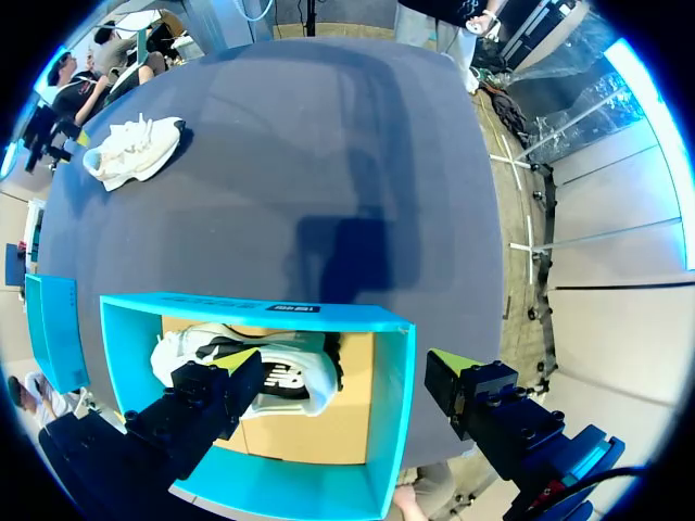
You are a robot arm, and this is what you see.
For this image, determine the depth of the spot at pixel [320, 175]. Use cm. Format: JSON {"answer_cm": 33.2}
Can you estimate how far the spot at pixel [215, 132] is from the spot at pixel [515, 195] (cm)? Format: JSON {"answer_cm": 167.6}
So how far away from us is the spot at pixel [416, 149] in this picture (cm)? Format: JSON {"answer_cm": 34.7}
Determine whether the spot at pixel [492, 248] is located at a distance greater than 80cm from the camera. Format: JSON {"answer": false}
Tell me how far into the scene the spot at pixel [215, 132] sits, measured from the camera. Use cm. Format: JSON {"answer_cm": 32.6}
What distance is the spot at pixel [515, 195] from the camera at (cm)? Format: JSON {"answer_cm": 120.9}
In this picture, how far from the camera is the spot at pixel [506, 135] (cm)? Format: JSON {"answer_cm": 125.3}
